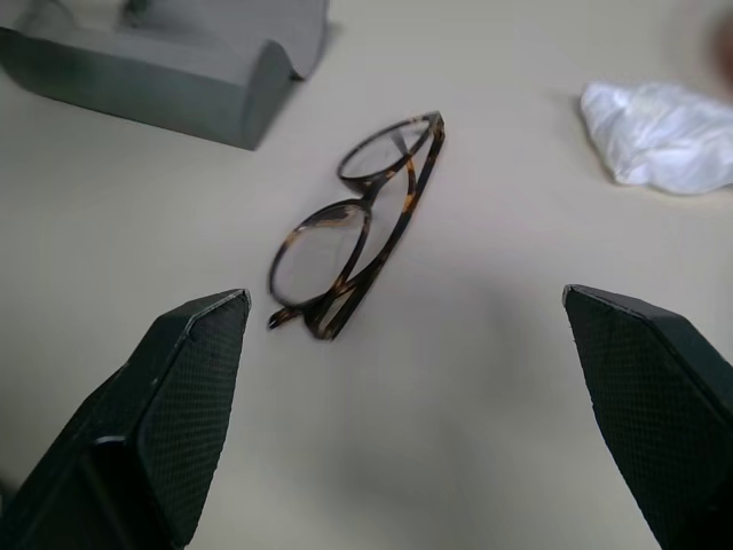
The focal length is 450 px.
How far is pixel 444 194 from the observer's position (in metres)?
0.218

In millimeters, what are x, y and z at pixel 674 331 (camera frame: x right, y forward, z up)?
(49, 70, -9)

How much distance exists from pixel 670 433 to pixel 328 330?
129mm

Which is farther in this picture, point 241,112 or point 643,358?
point 241,112

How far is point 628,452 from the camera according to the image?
0.247 ft

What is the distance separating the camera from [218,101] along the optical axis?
0.216 meters

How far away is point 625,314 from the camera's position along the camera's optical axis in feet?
0.254

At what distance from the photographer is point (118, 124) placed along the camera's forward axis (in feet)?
0.845

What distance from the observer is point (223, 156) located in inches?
9.43

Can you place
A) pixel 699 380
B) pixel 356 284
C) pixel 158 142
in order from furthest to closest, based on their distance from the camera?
pixel 158 142
pixel 356 284
pixel 699 380

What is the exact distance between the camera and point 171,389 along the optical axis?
2.51 inches

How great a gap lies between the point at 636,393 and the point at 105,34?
278mm

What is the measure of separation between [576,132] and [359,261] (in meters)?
0.141

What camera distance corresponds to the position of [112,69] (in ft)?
0.738

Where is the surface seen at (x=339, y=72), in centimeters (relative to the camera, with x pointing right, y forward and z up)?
(-1.4, 27.4, 12.3)

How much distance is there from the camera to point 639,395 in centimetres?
7.2

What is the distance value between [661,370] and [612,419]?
0.018 metres

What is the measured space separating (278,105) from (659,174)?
0.197 m

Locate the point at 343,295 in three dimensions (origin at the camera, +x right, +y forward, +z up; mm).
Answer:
(-8, 189, -9)

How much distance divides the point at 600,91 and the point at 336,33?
167 mm

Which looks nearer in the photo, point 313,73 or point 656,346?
point 656,346

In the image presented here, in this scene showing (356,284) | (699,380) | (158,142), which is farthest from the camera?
(158,142)
